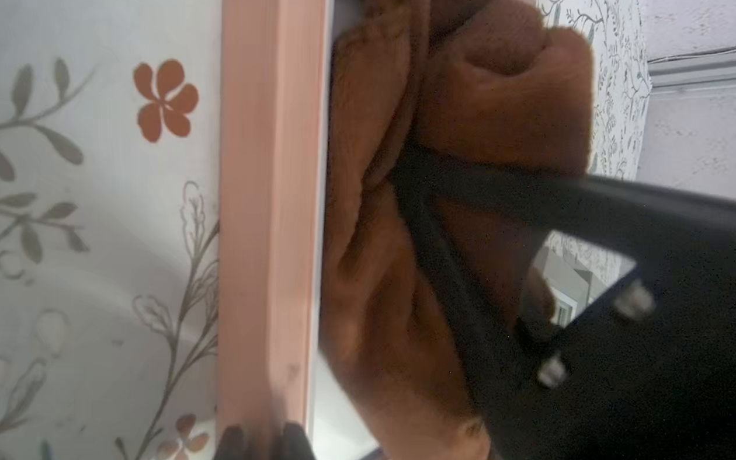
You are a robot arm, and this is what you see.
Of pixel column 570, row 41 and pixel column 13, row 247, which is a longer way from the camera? Pixel column 570, row 41.
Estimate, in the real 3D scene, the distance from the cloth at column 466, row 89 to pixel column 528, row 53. 21 millimeters.
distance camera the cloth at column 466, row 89 107 millimeters.
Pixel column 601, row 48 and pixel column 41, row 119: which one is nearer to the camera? Pixel column 41, row 119.
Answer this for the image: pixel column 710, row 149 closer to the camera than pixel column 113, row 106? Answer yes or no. No.
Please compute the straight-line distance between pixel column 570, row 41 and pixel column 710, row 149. 705 millimeters.
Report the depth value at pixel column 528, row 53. 115 millimeters.
